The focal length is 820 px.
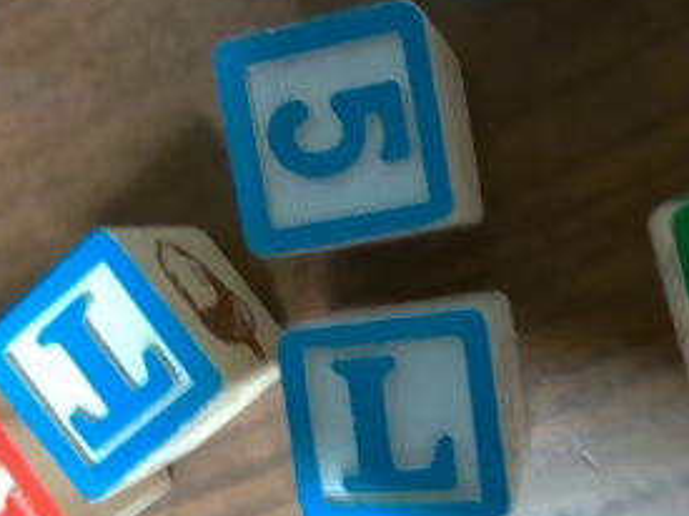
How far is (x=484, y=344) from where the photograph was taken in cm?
10.5

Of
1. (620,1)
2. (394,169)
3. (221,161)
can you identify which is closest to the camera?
(394,169)

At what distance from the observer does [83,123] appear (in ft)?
0.514

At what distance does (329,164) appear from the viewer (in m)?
0.110

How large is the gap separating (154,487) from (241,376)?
41 millimetres

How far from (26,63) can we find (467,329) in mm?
102

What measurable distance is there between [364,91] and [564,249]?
0.046 meters

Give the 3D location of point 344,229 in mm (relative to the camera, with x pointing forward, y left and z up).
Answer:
(110, 0, 4)

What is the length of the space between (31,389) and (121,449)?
0.055 ft

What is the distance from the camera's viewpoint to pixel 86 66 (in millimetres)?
156

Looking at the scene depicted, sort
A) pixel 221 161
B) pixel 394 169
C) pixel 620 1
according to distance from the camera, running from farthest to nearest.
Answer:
pixel 221 161
pixel 620 1
pixel 394 169

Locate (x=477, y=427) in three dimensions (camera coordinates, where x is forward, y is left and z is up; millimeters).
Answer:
(105, -18, -22)

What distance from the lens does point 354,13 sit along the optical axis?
109 mm

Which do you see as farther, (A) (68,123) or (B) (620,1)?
(A) (68,123)

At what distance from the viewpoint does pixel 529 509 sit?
0.442 ft

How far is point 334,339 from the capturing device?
111 millimetres

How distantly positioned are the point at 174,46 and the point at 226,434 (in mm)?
70

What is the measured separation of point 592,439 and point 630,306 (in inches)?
0.91

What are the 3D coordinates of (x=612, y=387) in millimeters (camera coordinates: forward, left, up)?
(130, -45, -21)

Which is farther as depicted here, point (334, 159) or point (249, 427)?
point (249, 427)

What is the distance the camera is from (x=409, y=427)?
4.26 inches

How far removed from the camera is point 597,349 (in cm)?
13.1

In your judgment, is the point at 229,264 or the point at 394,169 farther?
the point at 229,264
